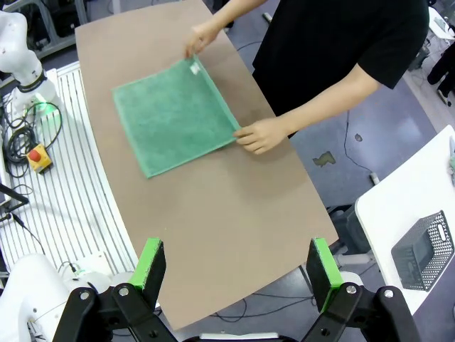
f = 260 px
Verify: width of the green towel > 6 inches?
Yes.
